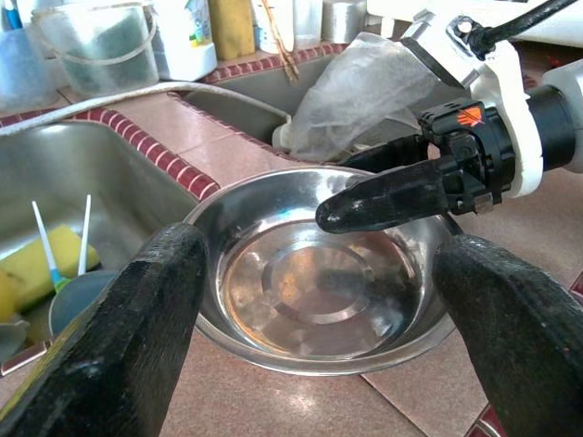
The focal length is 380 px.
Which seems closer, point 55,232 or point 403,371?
point 403,371

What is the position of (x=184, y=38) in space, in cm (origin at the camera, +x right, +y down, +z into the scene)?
(-13.2, -22.3, 46.1)

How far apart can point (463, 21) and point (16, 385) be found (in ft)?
0.85

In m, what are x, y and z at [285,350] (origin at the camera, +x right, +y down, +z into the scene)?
(-0.003, 0.060, 0.171)

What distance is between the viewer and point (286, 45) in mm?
605

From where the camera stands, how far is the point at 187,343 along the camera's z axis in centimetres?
8.7

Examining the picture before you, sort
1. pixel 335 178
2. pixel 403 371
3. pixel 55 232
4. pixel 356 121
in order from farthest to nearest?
1. pixel 356 121
2. pixel 55 232
3. pixel 335 178
4. pixel 403 371

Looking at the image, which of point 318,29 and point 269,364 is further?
point 318,29

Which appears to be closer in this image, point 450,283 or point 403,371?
point 450,283

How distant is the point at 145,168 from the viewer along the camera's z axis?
1.173 ft

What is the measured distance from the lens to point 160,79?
0.49 meters

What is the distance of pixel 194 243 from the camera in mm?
93

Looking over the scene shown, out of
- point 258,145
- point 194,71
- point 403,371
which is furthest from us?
point 194,71

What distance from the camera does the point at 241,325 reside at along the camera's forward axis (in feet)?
0.60

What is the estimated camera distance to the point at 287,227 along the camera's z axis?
232 millimetres

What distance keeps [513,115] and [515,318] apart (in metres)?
0.15

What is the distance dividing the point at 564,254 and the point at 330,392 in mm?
164

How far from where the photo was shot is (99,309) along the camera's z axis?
64 mm

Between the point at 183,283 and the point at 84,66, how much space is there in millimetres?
411

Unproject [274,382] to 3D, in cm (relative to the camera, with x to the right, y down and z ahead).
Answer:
(-0.7, 6.9, 15.8)

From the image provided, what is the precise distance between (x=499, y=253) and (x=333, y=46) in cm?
65.3

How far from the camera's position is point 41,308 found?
397 mm

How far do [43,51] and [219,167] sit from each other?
27.5 centimetres
